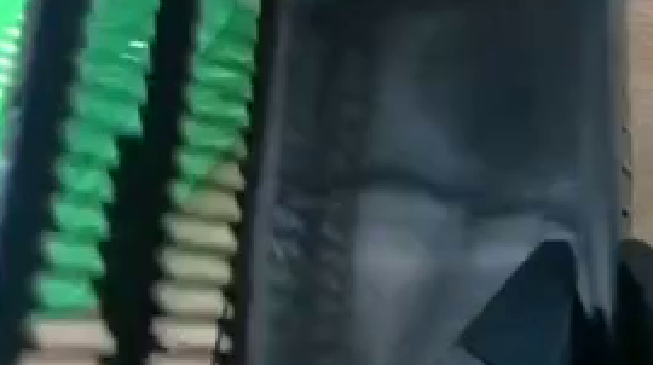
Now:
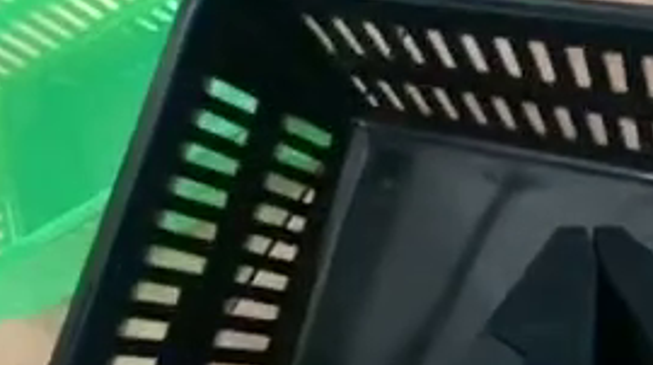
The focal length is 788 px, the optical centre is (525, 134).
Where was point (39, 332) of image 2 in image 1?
hidden
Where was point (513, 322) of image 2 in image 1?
on the gripper
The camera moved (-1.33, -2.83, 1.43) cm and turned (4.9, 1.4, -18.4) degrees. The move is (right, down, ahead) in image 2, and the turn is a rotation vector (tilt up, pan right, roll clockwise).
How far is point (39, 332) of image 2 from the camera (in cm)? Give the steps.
Same point in image 1: hidden, so can't triangulate
Estimated depth: about 25.8 cm
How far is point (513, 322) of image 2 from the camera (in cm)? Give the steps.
Same point in image 1: it moves with the camera, so can't triangulate
Estimated depth: about 7.6 cm
